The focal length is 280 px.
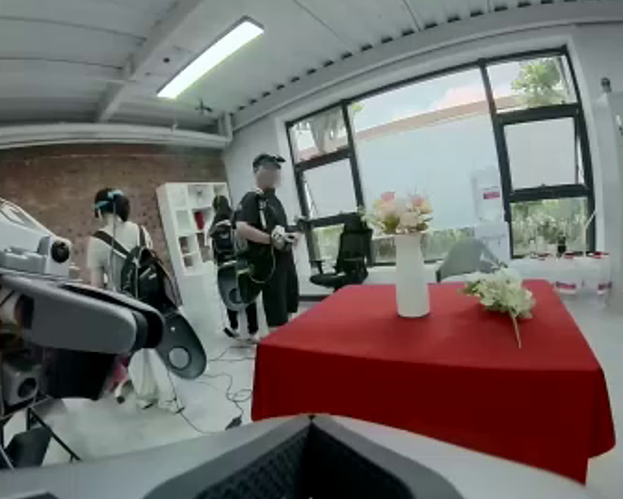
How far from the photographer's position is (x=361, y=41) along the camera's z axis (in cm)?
264.2

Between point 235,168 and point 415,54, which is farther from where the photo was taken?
point 235,168

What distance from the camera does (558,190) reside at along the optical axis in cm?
236.4

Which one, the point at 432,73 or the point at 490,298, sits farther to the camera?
the point at 432,73

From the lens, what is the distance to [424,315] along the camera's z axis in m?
0.73

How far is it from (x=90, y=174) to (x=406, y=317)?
3617 mm

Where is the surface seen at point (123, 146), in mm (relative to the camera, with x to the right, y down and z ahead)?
(-2320, -1326, 3097)

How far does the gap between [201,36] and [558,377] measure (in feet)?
9.95

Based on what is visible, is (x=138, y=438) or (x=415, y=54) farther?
(x=415, y=54)

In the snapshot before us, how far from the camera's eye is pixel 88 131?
2466 millimetres

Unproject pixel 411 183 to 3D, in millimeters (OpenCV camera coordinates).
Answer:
(1187, -803, 3233)

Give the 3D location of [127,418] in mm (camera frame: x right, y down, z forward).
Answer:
(-1369, 1195, 1635)

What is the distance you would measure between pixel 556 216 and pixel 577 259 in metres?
0.69

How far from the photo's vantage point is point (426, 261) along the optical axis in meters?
3.32

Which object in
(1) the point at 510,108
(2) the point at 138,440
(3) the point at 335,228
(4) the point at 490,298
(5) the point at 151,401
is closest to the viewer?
(4) the point at 490,298

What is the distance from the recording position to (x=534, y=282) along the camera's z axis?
808mm

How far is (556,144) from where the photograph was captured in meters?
2.30

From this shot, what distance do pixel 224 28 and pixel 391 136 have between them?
2134 mm

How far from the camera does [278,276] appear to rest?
2028mm

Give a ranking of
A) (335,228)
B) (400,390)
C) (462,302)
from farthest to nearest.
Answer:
(335,228), (462,302), (400,390)

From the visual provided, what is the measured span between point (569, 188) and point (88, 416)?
4.92m

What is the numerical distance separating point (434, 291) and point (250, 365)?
6.004 ft

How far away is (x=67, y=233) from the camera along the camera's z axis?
8.219 ft
